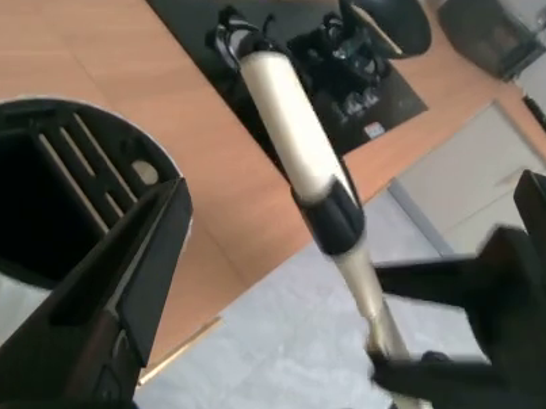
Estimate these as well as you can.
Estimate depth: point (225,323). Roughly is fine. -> Depth: 1.44 metres.
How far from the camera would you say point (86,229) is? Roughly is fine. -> About 0.27 metres from the camera.
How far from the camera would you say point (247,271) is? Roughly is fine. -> It's 0.57 metres away.
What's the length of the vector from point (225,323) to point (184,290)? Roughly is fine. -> Roughly 0.98 metres.
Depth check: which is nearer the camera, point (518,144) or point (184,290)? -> Going with point (184,290).
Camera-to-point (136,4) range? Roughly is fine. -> It's about 0.73 metres away.
